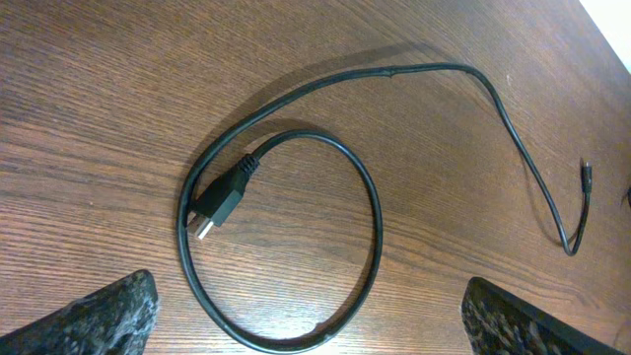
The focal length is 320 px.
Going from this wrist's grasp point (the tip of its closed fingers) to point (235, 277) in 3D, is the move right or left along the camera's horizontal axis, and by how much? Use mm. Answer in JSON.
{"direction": "left", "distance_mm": 46}

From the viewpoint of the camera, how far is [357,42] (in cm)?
23.7

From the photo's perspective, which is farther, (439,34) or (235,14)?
(439,34)

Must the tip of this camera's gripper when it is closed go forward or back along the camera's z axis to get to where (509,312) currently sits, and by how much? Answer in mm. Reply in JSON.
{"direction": "back", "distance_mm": 20}

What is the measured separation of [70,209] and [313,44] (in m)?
0.168

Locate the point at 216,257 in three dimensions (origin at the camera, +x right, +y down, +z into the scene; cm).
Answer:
(-5.7, 4.5, 18.0)

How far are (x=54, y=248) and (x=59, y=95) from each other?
0.069 m

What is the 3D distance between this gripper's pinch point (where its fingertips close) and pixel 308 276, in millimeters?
121

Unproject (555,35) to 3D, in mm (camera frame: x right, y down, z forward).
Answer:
(315, -189, 417)

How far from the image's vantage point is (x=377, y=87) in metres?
0.247

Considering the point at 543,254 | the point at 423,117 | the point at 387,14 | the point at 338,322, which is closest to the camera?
the point at 338,322

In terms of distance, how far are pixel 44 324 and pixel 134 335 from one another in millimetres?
25

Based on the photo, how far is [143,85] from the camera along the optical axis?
162 millimetres

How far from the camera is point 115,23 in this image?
0.156 meters

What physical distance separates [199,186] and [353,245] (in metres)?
0.116

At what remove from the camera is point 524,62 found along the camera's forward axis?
372 millimetres

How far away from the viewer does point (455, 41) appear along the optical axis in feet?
0.986

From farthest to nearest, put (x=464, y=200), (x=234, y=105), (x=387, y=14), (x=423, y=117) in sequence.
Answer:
(x=464, y=200) > (x=423, y=117) > (x=387, y=14) > (x=234, y=105)

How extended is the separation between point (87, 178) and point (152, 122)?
0.040m

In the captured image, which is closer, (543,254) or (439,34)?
(439,34)

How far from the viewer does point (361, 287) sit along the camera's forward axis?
0.236m

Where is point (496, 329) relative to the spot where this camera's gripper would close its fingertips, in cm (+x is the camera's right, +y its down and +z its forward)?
(4.7, 0.5, -1.5)

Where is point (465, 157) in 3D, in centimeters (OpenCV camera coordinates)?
(14.4, -2.0, 30.8)

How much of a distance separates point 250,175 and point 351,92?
104 mm

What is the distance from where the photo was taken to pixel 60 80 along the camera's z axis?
14.4 centimetres

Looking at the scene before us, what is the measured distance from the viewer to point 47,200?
141mm

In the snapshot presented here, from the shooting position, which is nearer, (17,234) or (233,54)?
(17,234)
